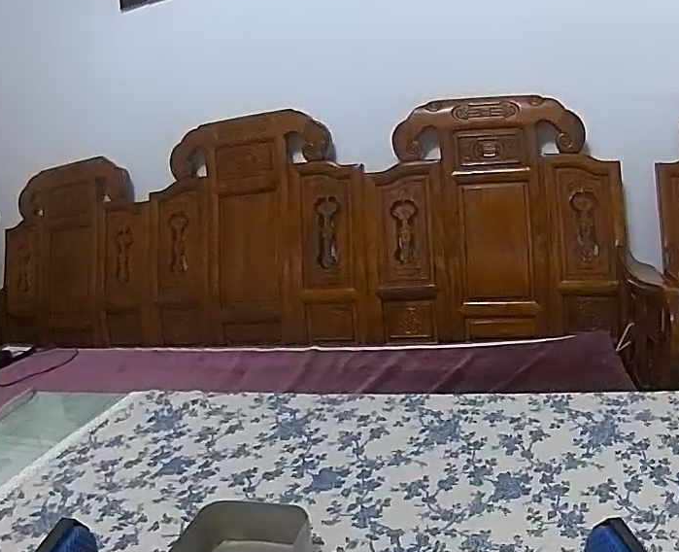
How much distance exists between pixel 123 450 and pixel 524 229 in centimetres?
113.9

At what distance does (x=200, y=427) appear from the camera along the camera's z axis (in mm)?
933

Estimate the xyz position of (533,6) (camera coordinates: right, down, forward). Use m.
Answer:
(0.530, -0.765, 1.490)

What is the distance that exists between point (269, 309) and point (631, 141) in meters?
1.136

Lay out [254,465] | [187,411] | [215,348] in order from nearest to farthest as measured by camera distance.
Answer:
[254,465] < [187,411] < [215,348]

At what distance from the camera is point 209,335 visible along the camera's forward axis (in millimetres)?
1791

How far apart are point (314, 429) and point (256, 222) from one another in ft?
3.228

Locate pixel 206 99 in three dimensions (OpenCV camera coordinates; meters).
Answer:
(-0.415, -0.565, 1.809)

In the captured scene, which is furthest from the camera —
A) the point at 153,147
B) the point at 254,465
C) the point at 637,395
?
the point at 153,147

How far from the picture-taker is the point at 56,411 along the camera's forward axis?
1059 mm

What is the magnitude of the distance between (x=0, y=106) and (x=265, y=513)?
7.061 ft

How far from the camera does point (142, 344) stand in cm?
186.4

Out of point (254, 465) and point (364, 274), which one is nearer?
point (254, 465)

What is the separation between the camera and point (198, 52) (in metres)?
1.788

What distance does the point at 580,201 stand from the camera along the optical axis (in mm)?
1497

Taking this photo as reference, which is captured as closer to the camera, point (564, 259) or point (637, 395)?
point (637, 395)

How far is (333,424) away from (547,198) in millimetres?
956

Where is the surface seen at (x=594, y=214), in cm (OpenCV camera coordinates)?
(67.0, -17.9, 148.6)

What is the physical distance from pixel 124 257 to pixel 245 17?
33.96 inches

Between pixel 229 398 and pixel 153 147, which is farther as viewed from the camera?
pixel 153 147

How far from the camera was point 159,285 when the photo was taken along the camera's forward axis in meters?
1.854

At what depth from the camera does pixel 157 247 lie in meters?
1.863

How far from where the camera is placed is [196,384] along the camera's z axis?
4.750ft
